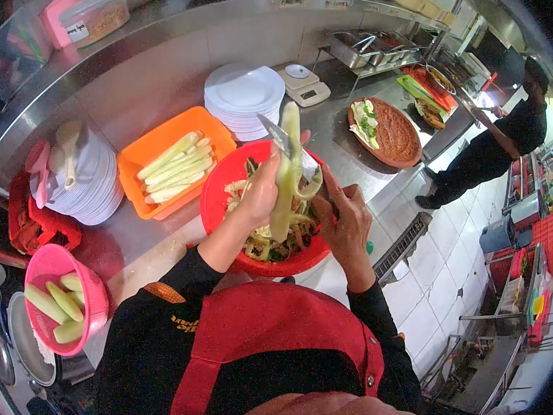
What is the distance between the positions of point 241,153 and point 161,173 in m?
0.23

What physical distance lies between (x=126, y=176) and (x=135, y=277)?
269 mm

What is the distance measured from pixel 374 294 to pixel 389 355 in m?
0.12

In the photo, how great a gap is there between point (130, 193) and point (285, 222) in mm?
409

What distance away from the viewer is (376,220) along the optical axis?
62.79 inches

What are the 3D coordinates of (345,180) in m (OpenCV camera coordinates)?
(0.217, -0.083, 0.662)

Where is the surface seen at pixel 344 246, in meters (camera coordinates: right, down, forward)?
(0.097, 0.055, 0.299)

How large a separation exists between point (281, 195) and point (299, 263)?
0.808 ft

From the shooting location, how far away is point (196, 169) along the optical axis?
550 millimetres

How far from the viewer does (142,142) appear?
52.1 centimetres

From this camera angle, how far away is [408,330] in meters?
1.27

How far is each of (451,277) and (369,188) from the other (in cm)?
175.0

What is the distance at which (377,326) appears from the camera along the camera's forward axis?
321mm

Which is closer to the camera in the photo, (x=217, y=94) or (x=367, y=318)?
(x=367, y=318)

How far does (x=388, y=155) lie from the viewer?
0.68 m

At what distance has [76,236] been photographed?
0.45 metres

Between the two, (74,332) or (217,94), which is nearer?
(74,332)

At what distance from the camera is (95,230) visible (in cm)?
49.3

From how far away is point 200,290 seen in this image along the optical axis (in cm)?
31.8

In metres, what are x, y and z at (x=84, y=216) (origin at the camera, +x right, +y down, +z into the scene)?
(-0.492, 0.022, 0.405)
